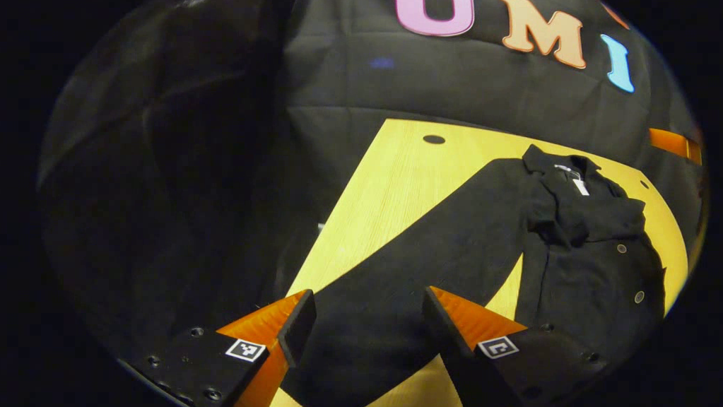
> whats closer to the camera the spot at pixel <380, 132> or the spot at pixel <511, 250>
The spot at pixel <511, 250>
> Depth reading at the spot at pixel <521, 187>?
Around 0.29 m
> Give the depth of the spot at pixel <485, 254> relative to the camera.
Around 0.22 m
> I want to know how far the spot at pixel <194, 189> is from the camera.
Around 0.37 m
